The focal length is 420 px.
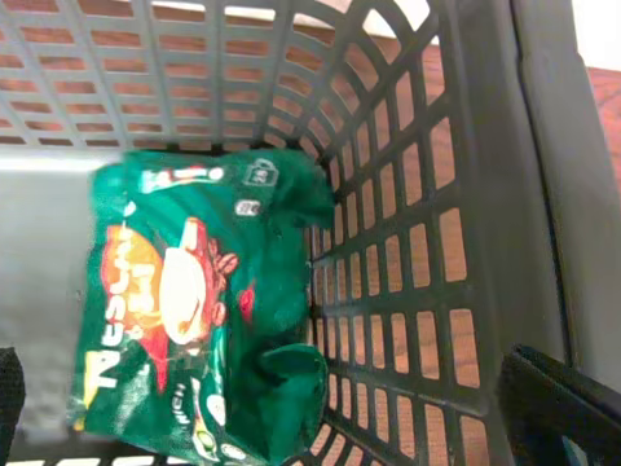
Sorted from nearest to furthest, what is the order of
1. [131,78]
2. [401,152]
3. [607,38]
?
[401,152]
[131,78]
[607,38]

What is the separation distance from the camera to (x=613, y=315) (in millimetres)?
111

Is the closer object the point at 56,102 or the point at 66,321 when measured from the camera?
the point at 56,102

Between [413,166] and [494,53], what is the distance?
0.06 m

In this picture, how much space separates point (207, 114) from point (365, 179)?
0.13 m

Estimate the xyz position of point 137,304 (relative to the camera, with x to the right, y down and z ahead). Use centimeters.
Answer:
(-10.1, 4.2, 23.7)

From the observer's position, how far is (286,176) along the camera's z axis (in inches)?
10.16

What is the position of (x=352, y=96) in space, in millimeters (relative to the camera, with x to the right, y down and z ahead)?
(23, -76, 236)

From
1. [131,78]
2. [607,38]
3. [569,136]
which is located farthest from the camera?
[607,38]

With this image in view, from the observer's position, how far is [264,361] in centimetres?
24.4

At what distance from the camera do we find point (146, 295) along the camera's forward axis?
9.36 inches

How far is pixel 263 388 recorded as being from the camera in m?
0.24

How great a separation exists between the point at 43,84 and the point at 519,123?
263 millimetres

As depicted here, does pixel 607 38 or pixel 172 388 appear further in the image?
pixel 607 38

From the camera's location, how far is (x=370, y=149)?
223mm

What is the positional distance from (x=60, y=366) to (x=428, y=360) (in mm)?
269

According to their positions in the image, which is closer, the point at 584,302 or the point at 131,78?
the point at 584,302

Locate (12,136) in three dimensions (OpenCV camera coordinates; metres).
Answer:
(-0.225, -0.073, 0.294)

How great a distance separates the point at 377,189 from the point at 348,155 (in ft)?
0.14

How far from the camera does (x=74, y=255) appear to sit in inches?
12.37

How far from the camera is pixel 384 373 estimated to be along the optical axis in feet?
0.67

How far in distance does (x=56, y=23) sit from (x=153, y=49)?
0.05 m

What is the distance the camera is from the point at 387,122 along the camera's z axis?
8.10 inches
